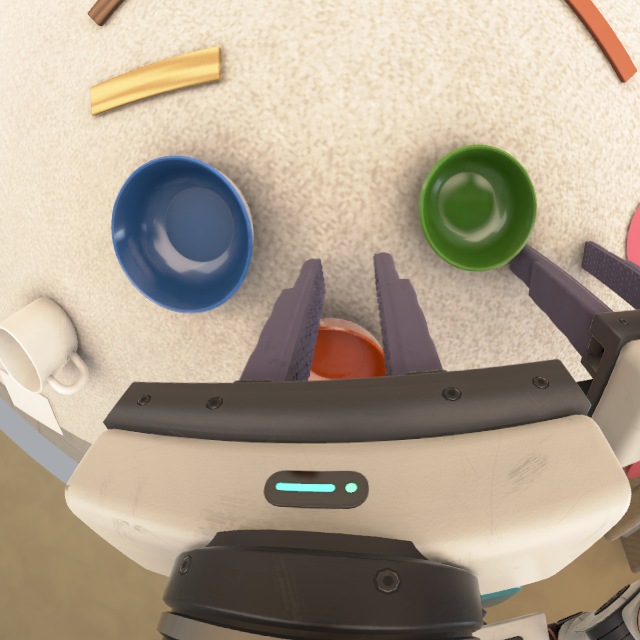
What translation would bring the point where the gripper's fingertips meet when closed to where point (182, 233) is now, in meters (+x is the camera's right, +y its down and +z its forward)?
(-0.125, -0.037, 0.023)

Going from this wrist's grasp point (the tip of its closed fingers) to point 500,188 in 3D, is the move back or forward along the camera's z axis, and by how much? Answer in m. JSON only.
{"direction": "back", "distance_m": 0.019}

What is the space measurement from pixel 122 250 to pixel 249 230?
10.5cm

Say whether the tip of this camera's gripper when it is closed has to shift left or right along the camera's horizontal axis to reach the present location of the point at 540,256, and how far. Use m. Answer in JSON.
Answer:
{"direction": "right", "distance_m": 0.128}

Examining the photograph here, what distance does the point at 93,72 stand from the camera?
166 mm

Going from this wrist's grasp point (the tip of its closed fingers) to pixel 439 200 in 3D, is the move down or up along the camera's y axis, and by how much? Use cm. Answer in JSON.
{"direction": "up", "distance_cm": 5.1}

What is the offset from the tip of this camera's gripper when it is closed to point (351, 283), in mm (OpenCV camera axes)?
(5, 2, 39)

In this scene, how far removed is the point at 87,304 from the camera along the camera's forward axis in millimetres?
281

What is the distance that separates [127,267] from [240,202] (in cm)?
10.5

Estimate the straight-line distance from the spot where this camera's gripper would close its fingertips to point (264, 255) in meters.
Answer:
0.072

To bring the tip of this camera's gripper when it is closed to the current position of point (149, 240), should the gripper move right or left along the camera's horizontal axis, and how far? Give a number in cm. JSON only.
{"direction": "left", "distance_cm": 15.2}

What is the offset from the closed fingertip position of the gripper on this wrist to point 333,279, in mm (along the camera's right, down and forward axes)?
(-8, -1, 39)

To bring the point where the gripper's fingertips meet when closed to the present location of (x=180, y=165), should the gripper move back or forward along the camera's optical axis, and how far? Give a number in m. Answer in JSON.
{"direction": "back", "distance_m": 0.022}

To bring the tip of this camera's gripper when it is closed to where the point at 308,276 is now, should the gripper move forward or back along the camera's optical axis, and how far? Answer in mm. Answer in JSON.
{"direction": "back", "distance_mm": 30}

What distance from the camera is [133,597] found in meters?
2.136

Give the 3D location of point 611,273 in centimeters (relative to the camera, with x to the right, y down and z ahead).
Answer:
(21.7, -3.5, 17.0)

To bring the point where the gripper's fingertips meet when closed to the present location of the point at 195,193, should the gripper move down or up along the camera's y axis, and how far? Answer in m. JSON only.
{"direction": "up", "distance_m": 0.062}

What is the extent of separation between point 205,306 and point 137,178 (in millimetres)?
102

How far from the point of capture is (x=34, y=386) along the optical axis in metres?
0.266

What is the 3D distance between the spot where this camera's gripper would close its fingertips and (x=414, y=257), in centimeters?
5.8
